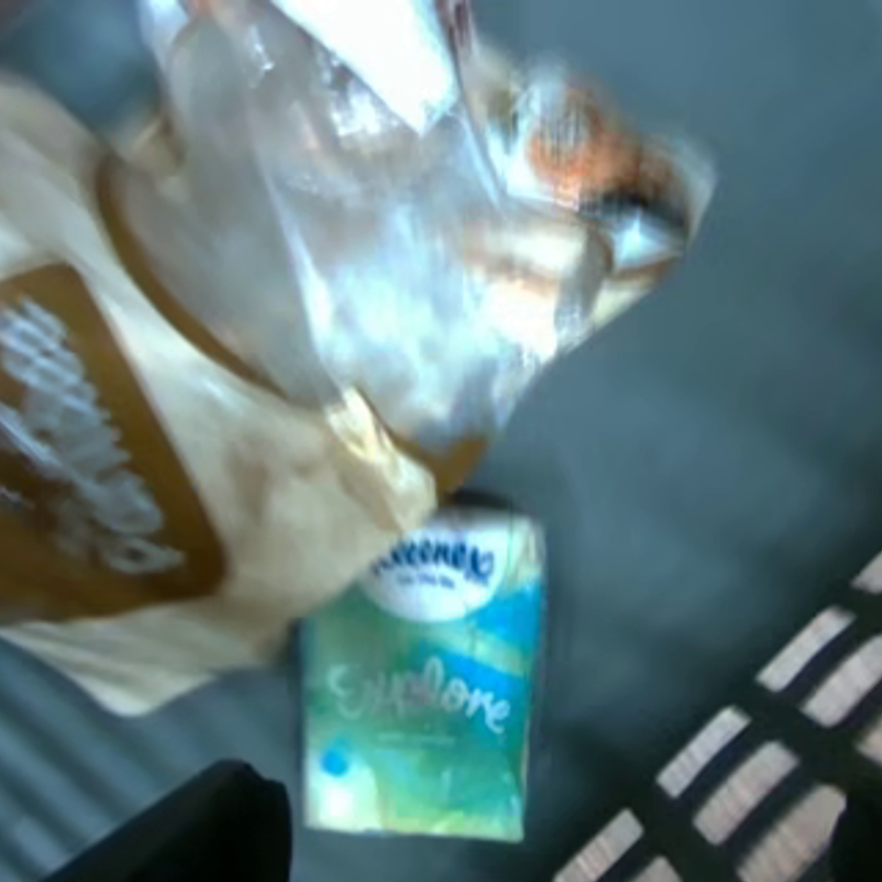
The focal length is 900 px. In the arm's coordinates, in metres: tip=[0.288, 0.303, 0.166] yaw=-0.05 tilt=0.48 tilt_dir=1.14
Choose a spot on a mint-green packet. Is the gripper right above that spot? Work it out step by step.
Mint-green packet: at (420, 649)
Going straight down, the gripper lands at: (455, 632)
Offset right in the picture ≈ -0.009 m
Offset up in the picture ≈ -0.004 m
Picture right, in the arm's axes = (cos(yaw), sin(yaw)) = (cos(-0.05), sin(-0.05)) = (0.999, -0.050)
Picture up, in the arm's axes = (-sin(yaw), cos(yaw)) = (0.050, 0.999)
Move = offset right * picture right + offset up * picture up = -0.009 * (0.999, -0.050) + (-0.004) * (0.050, 0.999) = (-0.009, -0.004) m
Goal = tip + move = (0.288, 0.303) + (-0.009, -0.004) = (0.279, 0.299) m
Length of the move = sqrt((-0.009)^2 + (-0.004)^2) = 0.010 m
Lined up (within 0.02 m)? 0.010 < 0.02, so yes
